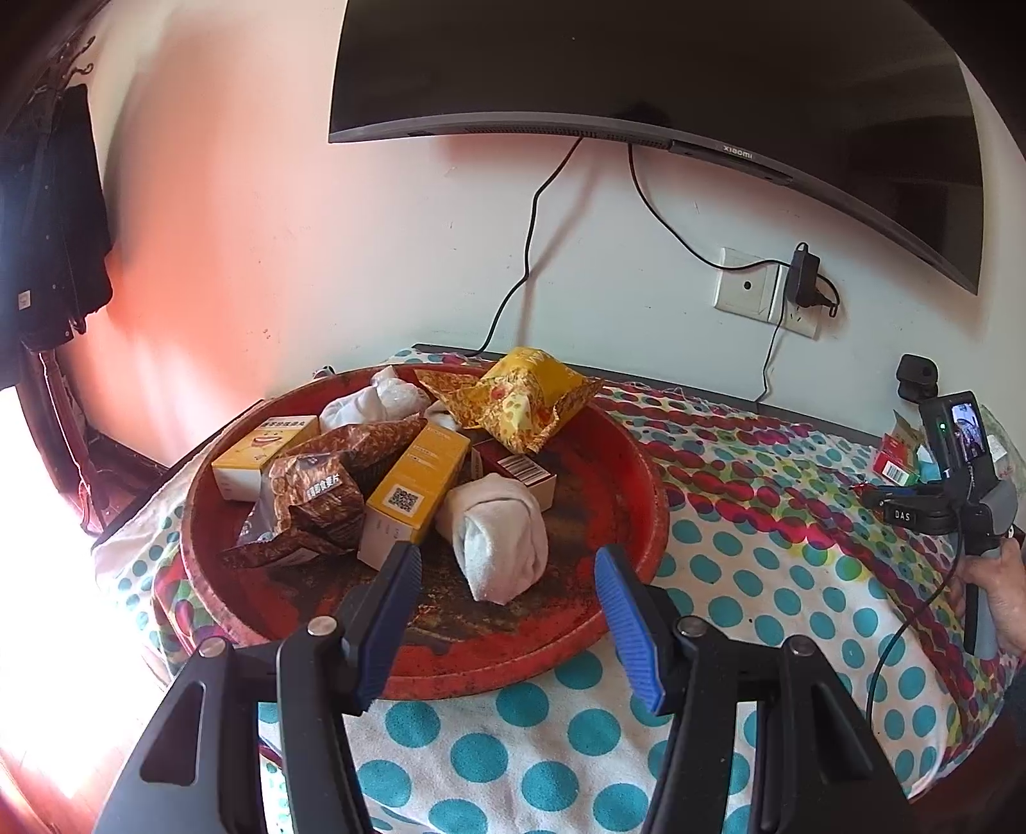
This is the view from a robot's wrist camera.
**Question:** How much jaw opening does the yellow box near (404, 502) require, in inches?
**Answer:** approx. 1.3 in

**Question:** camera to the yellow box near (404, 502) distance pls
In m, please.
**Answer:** approx. 0.194 m

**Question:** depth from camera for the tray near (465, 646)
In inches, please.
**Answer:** approx. 7.1 in

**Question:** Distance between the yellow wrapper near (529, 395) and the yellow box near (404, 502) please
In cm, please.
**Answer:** approx. 12.0 cm

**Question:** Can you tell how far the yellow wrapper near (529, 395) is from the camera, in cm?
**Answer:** approx. 27.1 cm

